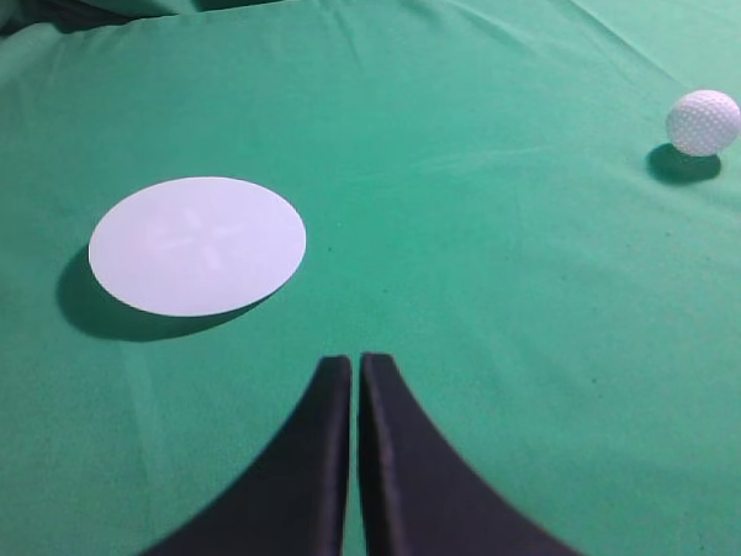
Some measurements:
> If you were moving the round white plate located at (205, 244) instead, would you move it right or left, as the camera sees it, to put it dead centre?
right
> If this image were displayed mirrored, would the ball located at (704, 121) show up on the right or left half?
left
